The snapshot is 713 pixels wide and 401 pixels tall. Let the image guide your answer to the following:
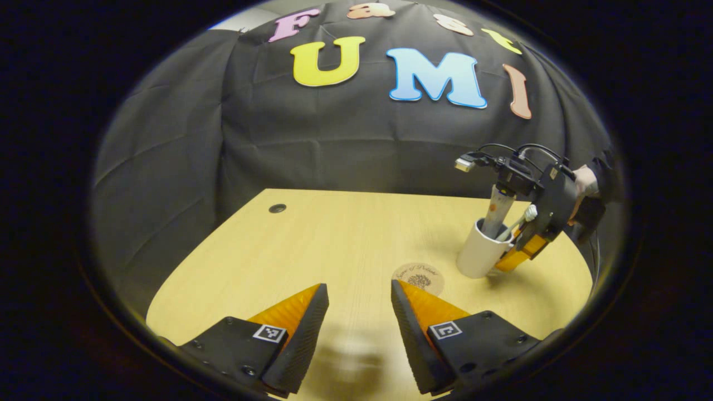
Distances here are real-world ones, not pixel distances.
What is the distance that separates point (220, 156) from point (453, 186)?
1.132 meters

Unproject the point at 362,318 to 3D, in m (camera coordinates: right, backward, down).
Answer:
(0.009, -0.218, 0.191)

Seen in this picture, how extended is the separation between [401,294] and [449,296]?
21.4 centimetres

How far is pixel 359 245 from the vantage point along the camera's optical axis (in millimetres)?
372

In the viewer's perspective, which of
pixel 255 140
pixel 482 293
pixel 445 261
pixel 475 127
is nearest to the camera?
pixel 482 293

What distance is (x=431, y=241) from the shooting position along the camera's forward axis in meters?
0.383

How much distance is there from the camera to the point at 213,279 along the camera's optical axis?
24.7 centimetres

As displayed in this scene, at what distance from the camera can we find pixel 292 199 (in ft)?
1.865

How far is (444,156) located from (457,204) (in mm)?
214

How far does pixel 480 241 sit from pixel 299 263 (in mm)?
341

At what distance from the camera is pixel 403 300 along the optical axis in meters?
0.104

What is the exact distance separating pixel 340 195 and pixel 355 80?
501 mm

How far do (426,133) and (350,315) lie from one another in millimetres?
673

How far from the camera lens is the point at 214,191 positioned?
0.728m

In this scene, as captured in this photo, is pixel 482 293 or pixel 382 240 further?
pixel 382 240

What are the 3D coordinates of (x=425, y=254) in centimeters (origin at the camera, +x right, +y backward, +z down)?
(14.5, -34.5, 11.7)

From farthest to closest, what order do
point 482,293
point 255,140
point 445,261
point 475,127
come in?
1. point 255,140
2. point 475,127
3. point 445,261
4. point 482,293

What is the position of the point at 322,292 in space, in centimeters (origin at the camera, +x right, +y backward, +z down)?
(-2.6, -12.0, 7.5)

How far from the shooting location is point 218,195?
76.3 centimetres

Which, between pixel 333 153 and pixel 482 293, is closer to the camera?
pixel 482 293

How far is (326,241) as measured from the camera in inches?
15.07

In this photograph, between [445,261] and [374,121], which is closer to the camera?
[445,261]

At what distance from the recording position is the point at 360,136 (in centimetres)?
61.9
